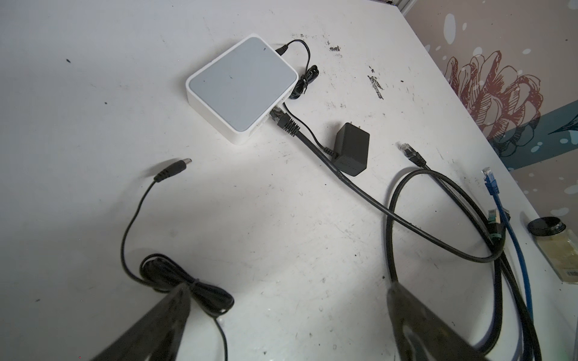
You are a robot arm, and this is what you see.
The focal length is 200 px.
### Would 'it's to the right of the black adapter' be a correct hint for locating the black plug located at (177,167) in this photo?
no

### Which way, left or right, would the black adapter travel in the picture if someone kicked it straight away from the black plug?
right

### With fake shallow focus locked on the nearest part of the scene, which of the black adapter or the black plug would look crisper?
the black plug

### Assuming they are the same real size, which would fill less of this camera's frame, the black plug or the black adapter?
the black adapter

